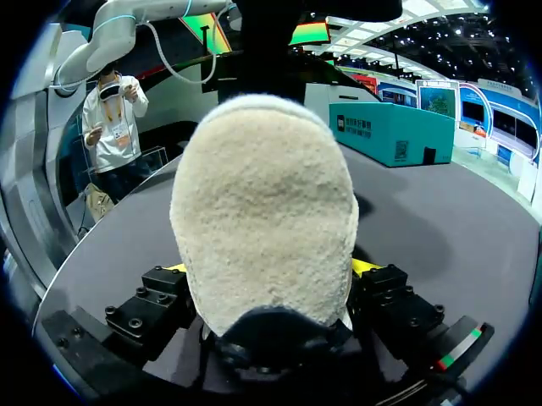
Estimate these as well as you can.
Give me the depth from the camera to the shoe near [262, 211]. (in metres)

Approximately 0.054 m

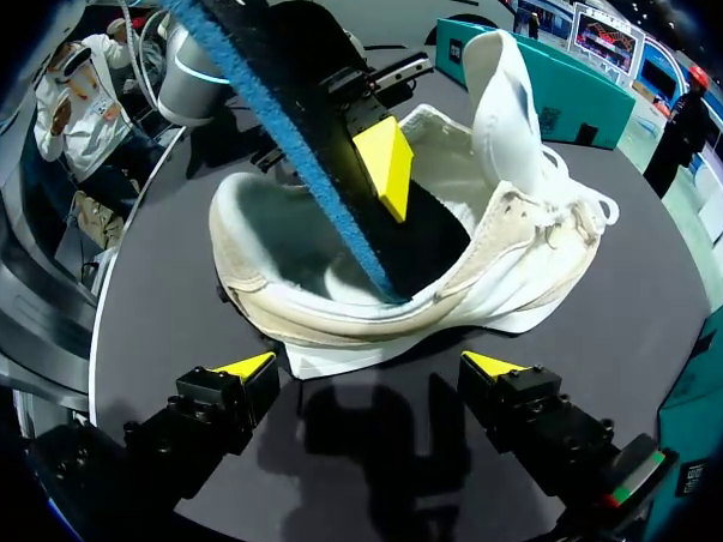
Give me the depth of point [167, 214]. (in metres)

Approximately 0.264 m

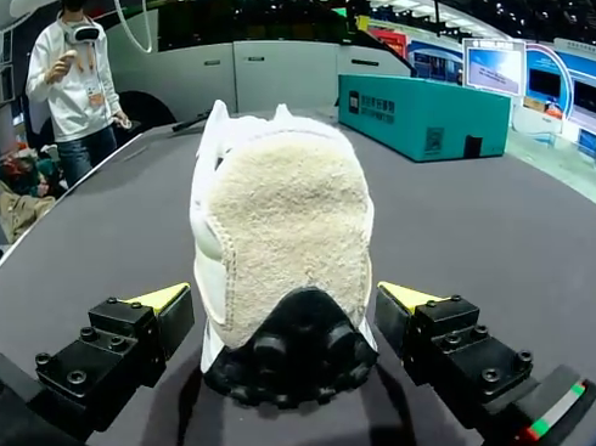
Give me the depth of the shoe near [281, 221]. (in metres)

Approximately 0.074 m

